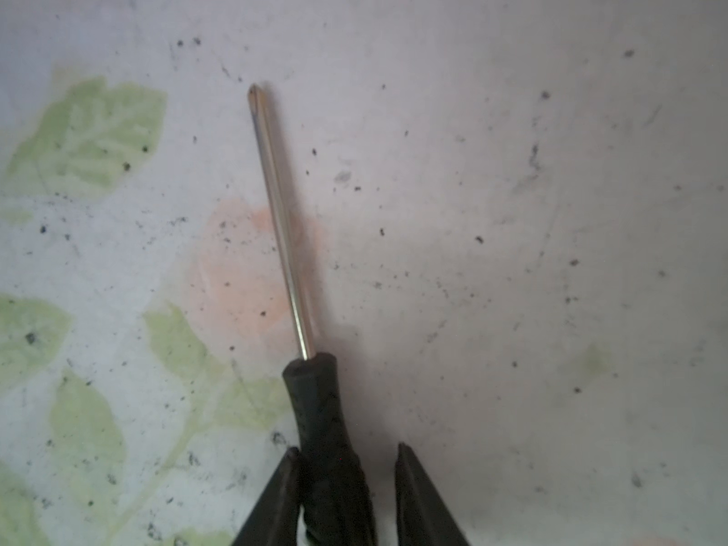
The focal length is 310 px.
How far would I have to move to get from the surface at (586, 345) to the surface at (290, 414) in a straight line? [centimetres] Format: JSON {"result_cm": 9.3}
So how far away from us is the surface at (290, 414) in this picture? [centimetres] Format: JSON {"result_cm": 9.6}
What's the distance to the surface at (586, 345) from the camera position? [centimetres] Format: JSON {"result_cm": 9.4}
What's the distance to the surface at (388, 29) from the camera position? [centimetres] Format: JSON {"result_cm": 8.8}
